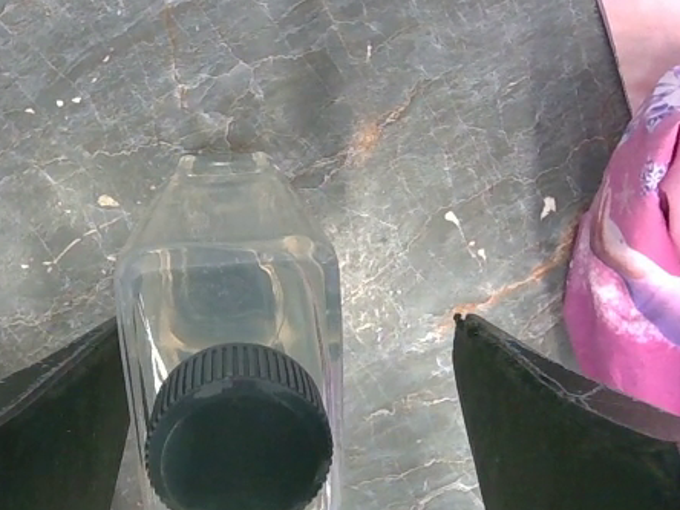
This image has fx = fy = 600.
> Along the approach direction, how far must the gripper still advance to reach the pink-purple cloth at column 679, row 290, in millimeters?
60 millimeters.
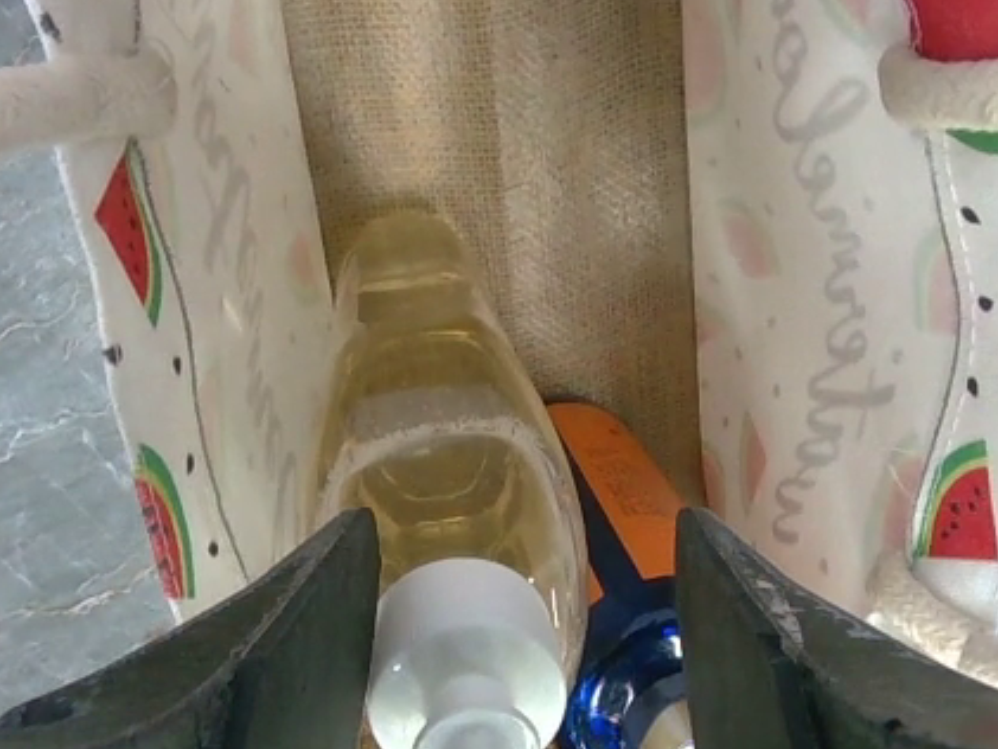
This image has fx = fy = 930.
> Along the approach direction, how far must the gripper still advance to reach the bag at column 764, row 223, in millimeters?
108 millimeters.
